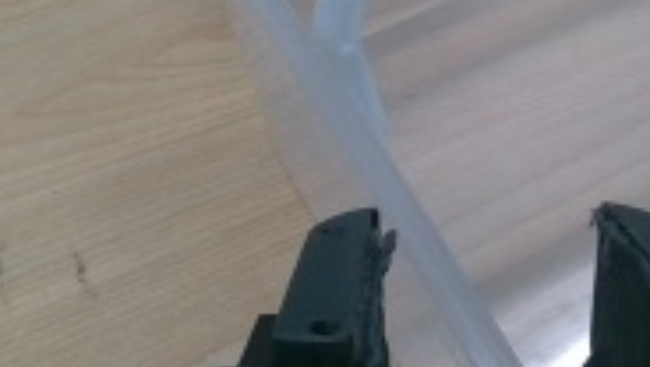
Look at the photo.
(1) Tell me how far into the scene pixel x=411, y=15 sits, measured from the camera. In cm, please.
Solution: 26.1 centimeters
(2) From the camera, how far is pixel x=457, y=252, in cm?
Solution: 21.0 centimeters
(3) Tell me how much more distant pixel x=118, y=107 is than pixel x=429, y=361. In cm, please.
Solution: 6.1 centimeters
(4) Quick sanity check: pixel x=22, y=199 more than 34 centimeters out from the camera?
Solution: no
